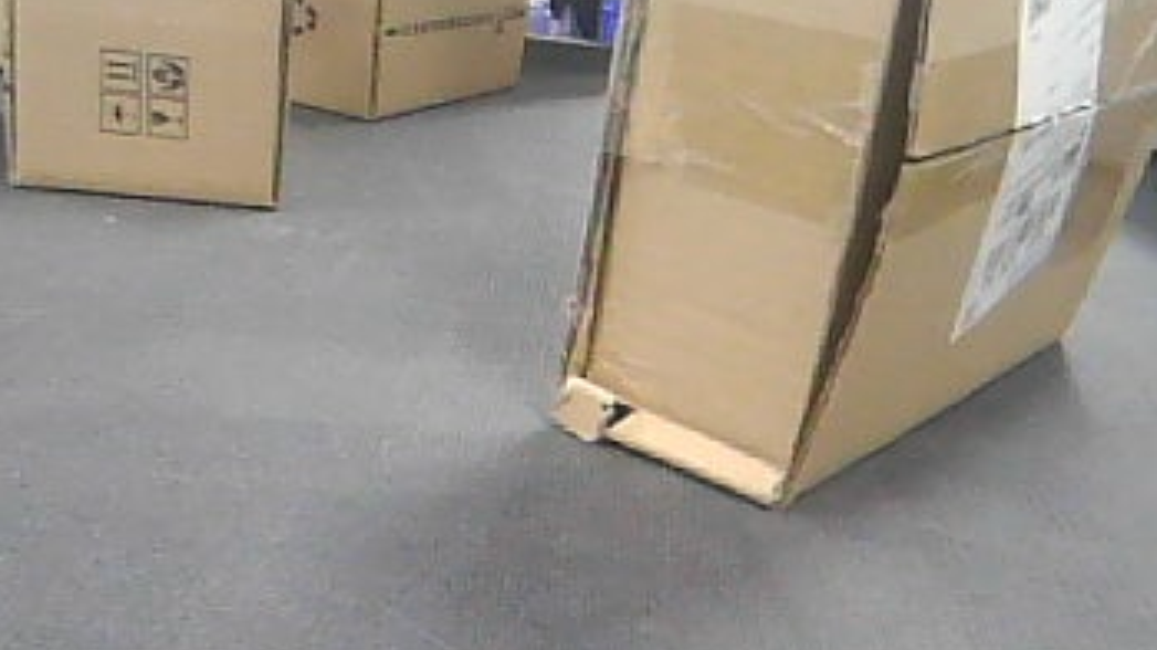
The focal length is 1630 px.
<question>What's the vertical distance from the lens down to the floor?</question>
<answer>21.9 centimeters</answer>
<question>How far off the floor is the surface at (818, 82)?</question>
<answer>13.6 centimeters</answer>
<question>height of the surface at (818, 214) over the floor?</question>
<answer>9.9 centimeters</answer>
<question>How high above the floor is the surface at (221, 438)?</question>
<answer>0.0 centimeters</answer>
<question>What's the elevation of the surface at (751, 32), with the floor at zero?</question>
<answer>14.5 centimeters</answer>
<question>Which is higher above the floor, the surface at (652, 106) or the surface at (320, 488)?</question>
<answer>the surface at (652, 106)</answer>
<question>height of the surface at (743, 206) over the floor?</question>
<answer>9.4 centimeters</answer>
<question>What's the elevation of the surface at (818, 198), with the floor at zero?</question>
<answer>10.4 centimeters</answer>
